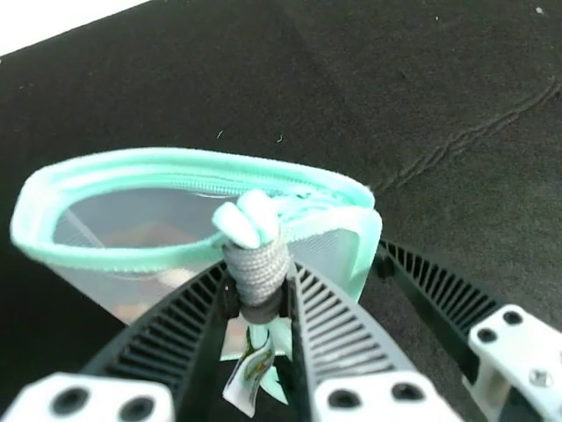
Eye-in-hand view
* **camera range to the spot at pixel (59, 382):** 77 millimeters.
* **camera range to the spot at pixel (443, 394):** 306 millimeters.
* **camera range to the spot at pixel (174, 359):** 89 millimeters.
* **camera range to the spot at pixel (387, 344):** 90 millimeters.
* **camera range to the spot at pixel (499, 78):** 397 millimeters.
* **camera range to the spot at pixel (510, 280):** 336 millimeters.
